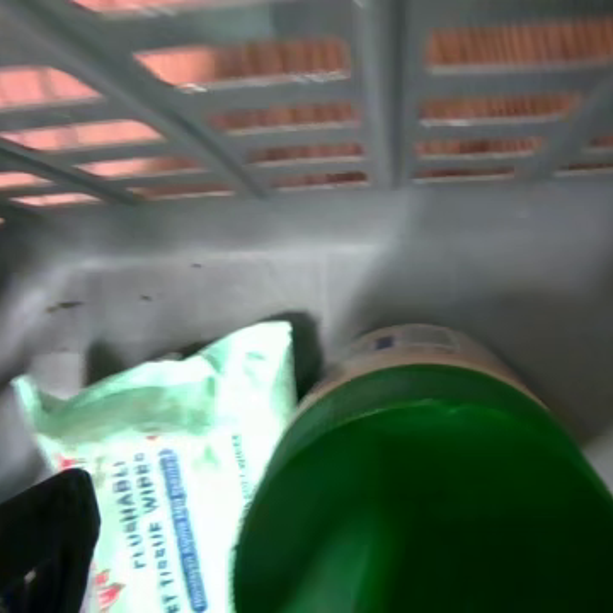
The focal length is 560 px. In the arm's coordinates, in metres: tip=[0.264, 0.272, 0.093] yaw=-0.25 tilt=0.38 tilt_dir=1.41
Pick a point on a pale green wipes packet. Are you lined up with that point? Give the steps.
Pale green wipes packet: pixel (171, 428)
Spot straight below the gripper: (349, 503)
Gap right in the picture: about -0.049 m
Gap up in the picture: about -0.002 m
Picture right, in the arm's axes = (cos(yaw), sin(yaw)) = (cos(-0.25), sin(-0.25)) = (0.969, -0.247)
Picture up, in the arm's axes = (-sin(yaw), cos(yaw)) = (0.247, 0.969)
Move = gap right * picture right + gap up * picture up = -0.049 * (0.969, -0.247) + (-0.002) * (0.247, 0.969) = (-0.048, 0.010) m
Target = tip + move = (0.264, 0.272) + (-0.048, 0.010) = (0.216, 0.282) m
Distance to move = sqrt((-0.048)^2 + 0.010^2) = 0.049 m
Lined up (within 0.02 m)? 0.049 >= 0.02, so no
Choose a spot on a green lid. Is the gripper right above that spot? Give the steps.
Green lid: pixel (436, 508)
Spot straight below the gripper: (349, 503)
Gap right in the picture: about 0.013 m
Gap up in the picture: about 0.009 m
Picture right, in the arm's axes = (cos(yaw), sin(yaw)) = (cos(-0.25), sin(-0.25)) = (0.969, -0.247)
Picture up, in the arm's axes = (-sin(yaw), cos(yaw)) = (0.247, 0.969)
Move = gap right * picture right + gap up * picture up = 0.013 * (0.969, -0.247) + 0.009 * (0.247, 0.969) = (0.015, 0.006) m
Target = tip + move = (0.264, 0.272) + (0.015, 0.006) = (0.279, 0.278) m
Distance to move = sqrt(0.015^2 + 0.006^2) = 0.016 m
Lined up (within 0.02 m)? 0.016 < 0.02, so yes
